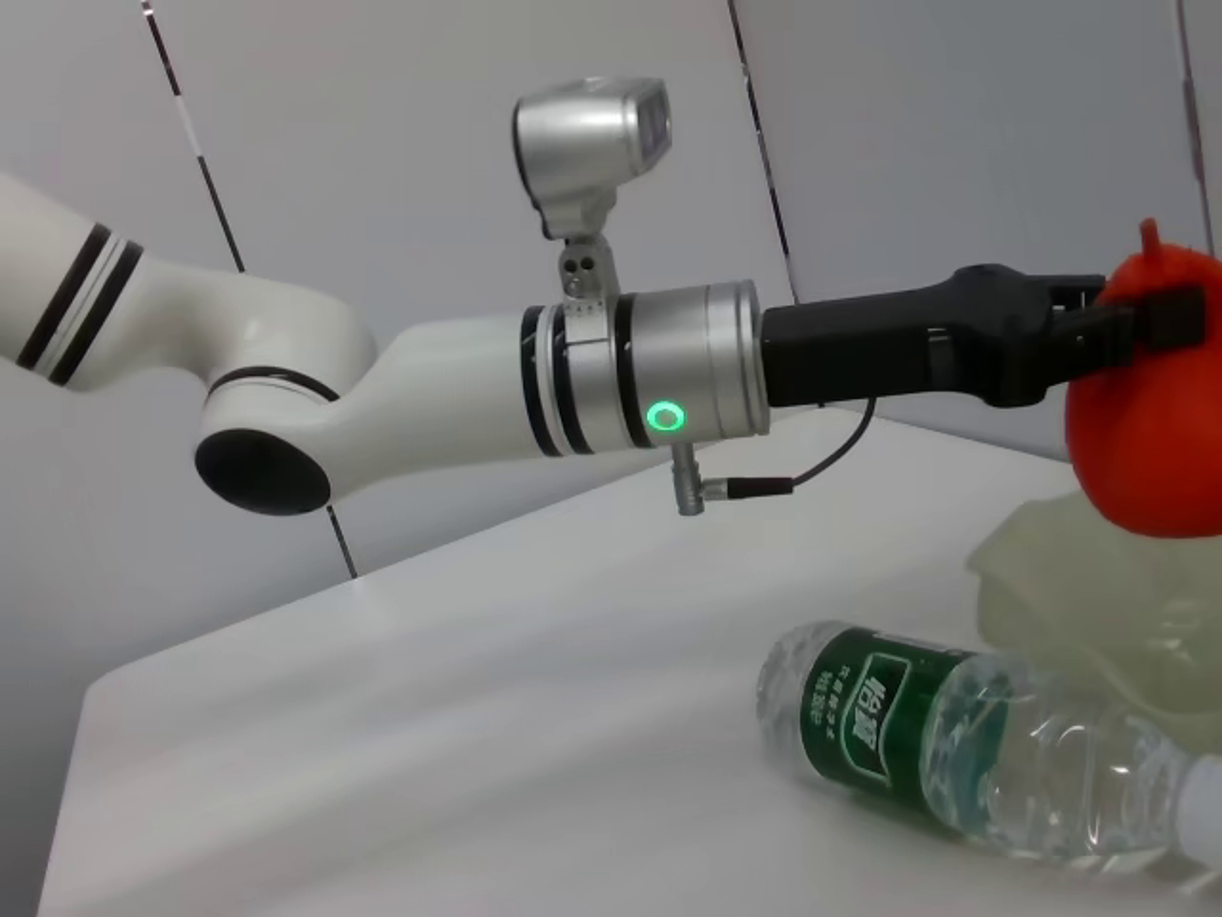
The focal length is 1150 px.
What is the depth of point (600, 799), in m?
0.493
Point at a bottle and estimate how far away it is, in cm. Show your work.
Pixel: (1041, 768)
Endpoints: (967, 835), (1028, 666)
Span in pixels = √((1028 - 967)² + (835 - 666)²) = 180 px
Physical span ≈ 5.9 cm
Distance = focal length × physical span / span in pixels = 1150 × 5.9 / 180 = 37.7 cm
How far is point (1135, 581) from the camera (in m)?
0.505
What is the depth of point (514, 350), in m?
0.409
